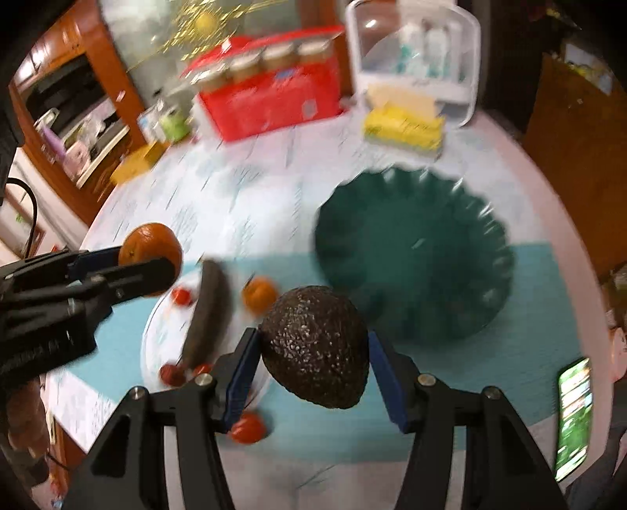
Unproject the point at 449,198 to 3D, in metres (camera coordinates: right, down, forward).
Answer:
(0.180, -0.095, 0.272)

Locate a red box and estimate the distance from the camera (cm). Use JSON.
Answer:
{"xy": [274, 98], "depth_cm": 38.0}

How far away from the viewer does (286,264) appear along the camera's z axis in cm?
27.8

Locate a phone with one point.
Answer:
[574, 415]

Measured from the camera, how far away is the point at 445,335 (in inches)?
7.19

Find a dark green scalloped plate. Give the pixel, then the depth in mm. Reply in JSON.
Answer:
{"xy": [414, 254], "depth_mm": 248}

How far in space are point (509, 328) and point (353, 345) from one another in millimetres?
215

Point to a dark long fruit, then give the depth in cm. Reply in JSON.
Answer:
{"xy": [207, 309], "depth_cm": 23.3}

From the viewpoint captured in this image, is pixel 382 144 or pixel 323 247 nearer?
pixel 323 247

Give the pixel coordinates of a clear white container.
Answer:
[414,51]

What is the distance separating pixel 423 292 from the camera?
0.225 m

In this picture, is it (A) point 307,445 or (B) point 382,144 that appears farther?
(B) point 382,144

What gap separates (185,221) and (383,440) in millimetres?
410

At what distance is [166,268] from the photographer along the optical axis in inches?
4.05

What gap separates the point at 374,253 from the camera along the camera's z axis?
0.848ft

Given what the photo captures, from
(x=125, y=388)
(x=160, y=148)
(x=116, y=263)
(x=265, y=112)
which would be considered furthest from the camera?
(x=160, y=148)

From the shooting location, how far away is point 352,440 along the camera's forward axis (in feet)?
0.566

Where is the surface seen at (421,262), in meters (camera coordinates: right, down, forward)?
(0.116, -0.008, 0.242)

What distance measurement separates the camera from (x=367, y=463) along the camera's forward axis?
0.159 metres

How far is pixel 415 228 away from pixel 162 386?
36.0 cm

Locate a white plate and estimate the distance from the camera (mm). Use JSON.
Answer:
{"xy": [157, 337], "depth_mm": 255}

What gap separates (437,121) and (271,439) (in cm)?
50.0

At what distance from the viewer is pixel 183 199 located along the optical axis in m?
0.391
